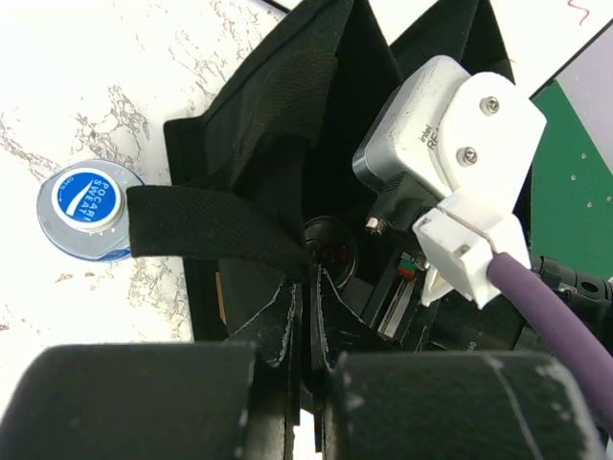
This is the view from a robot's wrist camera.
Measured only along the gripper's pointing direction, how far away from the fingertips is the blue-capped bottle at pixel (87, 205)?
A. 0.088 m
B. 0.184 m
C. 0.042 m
C.
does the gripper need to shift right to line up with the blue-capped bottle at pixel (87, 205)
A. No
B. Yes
A.
